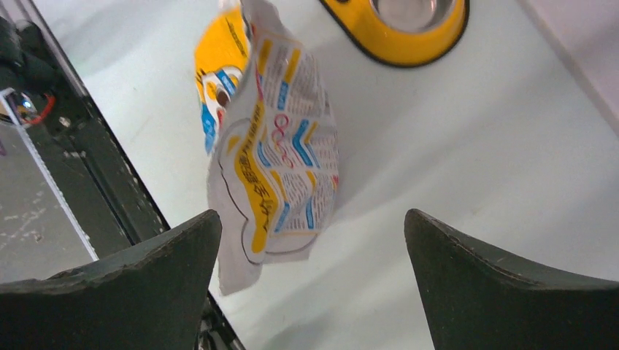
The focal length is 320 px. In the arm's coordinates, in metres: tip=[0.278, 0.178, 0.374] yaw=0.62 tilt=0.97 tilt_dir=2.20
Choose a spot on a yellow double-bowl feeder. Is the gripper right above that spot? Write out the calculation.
Yellow double-bowl feeder: at (405, 32)
Spot straight below the gripper: (317, 206)
Error right in the picture ≈ 0.141 m
Error up in the picture ≈ 0.268 m
Picture right, in the arm's axes = (cos(yaw), sin(yaw)) = (cos(0.62), sin(0.62)) = (0.814, 0.581)
Picture up, in the arm's axes = (-sin(yaw), cos(yaw)) = (-0.581, 0.814)
Move = error right × picture right + error up × picture up = 0.141 × (0.814, 0.581) + 0.268 × (-0.581, 0.814) = (-0.041, 0.300) m
Target = tip + move = (0.278, 0.178) + (-0.041, 0.300) = (0.237, 0.478) m
Length of the move = √((-0.041)² + 0.300²) = 0.303 m
Lined up (within 0.02 m)? 0.303 ≥ 0.02, so no
